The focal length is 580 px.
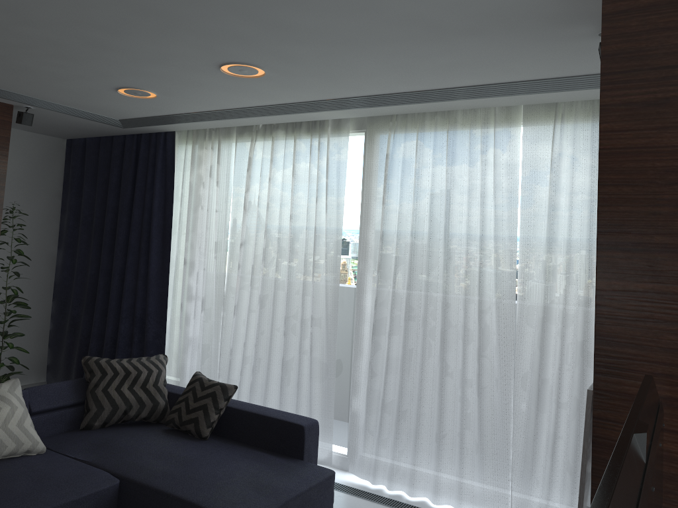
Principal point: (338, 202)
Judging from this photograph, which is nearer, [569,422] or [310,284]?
[569,422]

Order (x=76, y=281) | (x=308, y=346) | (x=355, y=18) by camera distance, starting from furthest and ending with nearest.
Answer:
1. (x=76, y=281)
2. (x=308, y=346)
3. (x=355, y=18)

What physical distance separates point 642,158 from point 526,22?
84cm

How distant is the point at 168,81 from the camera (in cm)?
356

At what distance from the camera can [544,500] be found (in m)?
3.41

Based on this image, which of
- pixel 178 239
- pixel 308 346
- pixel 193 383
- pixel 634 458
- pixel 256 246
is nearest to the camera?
pixel 634 458

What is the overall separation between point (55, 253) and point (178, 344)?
1830 millimetres

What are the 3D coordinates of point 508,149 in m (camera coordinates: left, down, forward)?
(-1.08, -0.33, 3.71)

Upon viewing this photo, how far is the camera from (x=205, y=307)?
4.92m

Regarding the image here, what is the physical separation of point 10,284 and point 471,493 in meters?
4.49

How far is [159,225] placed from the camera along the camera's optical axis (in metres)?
5.26

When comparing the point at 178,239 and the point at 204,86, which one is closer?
the point at 204,86

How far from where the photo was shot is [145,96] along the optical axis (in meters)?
3.99

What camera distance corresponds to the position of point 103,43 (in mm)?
2931

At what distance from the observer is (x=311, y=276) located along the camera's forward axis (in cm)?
448

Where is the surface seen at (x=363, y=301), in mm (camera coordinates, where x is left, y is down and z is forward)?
(-175, 703, 4132)

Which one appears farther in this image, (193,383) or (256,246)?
(256,246)

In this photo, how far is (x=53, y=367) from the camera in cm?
581

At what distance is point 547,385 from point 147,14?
2956 millimetres

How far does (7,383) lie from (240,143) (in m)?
2.44

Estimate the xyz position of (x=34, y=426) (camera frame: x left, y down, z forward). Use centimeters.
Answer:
(189, 139, 363)

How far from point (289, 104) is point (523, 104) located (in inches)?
59.9

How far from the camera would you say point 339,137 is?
443 centimetres
